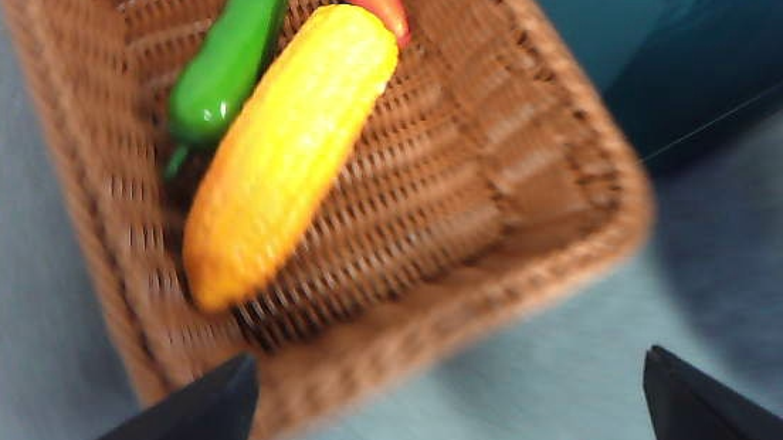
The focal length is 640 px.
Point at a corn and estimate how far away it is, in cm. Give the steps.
Pixel: (280, 158)
Opposite edges: (196, 302), (365, 11)
Size in the image = sqrt((365 - 196)**2 + (302 - 11)**2) = 337 px
True size ~ 13.7 cm
Depth = focal length * true size / size in the image = 640 * 13.7 / 337 = 26.0 cm
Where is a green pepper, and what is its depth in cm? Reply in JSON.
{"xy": [210, 91], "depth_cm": 26.8}
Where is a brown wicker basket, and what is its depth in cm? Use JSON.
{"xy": [491, 189], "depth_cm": 30.5}
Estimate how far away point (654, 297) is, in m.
0.312
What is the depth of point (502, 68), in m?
0.294
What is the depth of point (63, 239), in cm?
27.8
